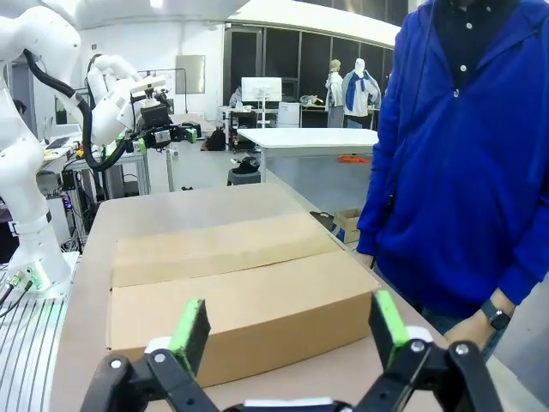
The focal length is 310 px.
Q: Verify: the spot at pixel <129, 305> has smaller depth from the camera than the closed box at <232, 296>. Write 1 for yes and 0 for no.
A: 1
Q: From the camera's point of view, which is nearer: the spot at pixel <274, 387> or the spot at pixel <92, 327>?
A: The spot at pixel <274, 387>
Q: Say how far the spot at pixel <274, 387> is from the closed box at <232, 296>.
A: 0.132 metres
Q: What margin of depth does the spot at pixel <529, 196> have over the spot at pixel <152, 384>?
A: 0.272 metres
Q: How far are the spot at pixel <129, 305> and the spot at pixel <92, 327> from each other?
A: 0.181 metres
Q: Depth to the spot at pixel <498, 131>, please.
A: 0.376 metres
